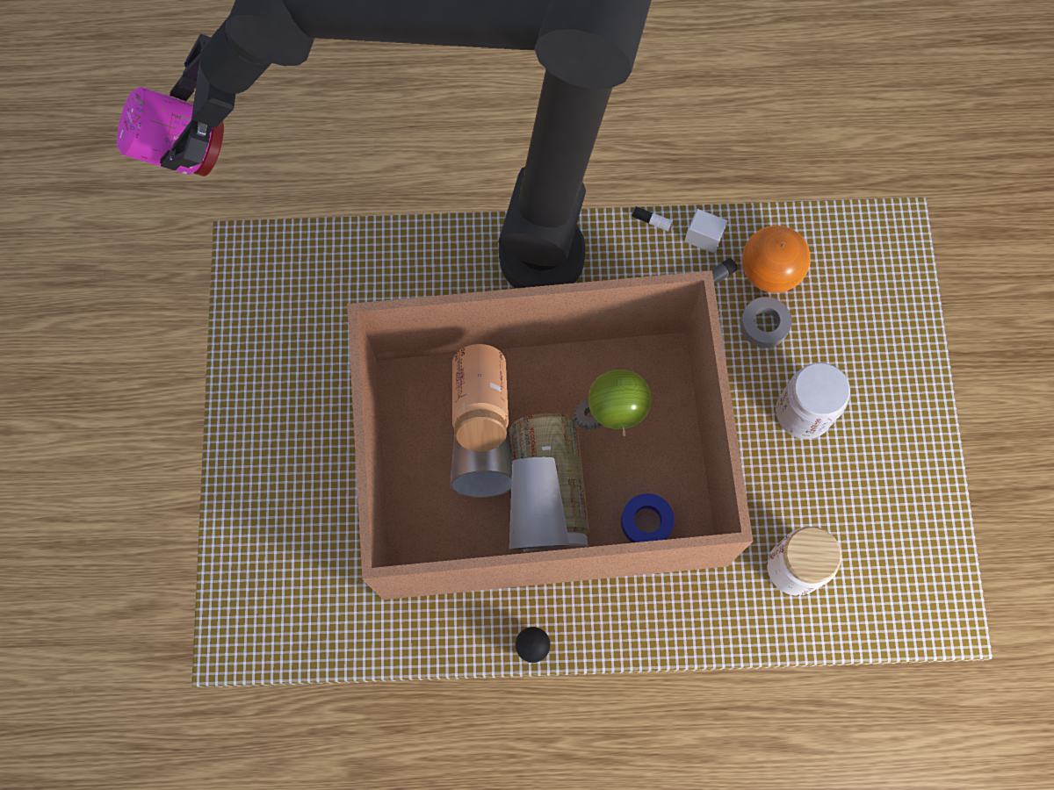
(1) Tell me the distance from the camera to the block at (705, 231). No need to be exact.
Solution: Somewhere near 146 cm.
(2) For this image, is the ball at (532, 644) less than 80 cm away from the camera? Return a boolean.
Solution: False
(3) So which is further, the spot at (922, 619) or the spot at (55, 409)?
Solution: The spot at (55, 409), I'd say.
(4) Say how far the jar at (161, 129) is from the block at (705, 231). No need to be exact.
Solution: Approximately 66 cm.
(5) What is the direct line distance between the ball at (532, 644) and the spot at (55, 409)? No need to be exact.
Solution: Around 142 cm.
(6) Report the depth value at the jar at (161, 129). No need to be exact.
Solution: Approximately 138 cm.
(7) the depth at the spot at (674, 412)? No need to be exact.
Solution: Its depth is about 143 cm.
